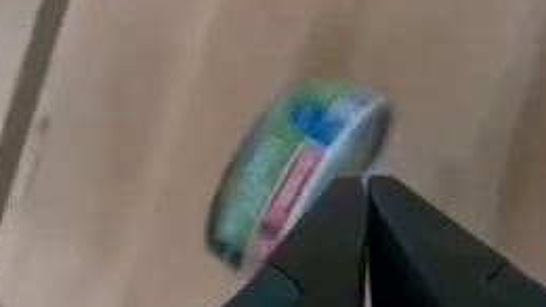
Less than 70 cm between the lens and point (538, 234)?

yep

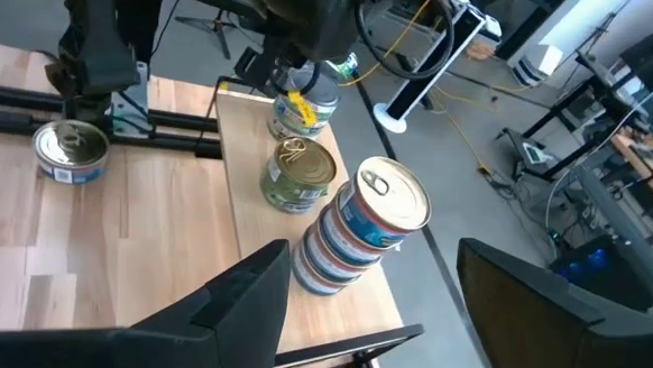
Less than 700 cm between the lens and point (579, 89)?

yep

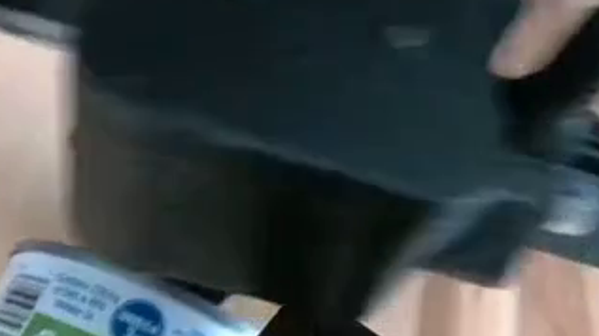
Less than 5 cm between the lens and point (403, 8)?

nope

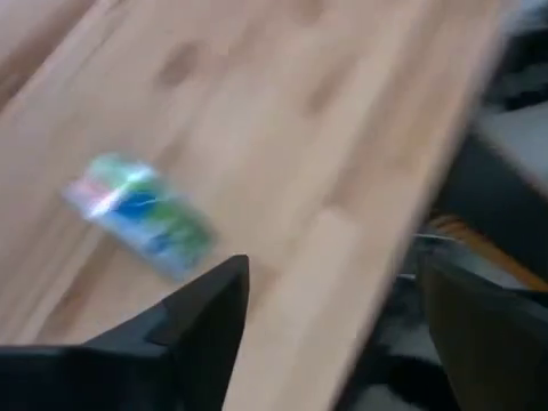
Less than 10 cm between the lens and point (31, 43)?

nope

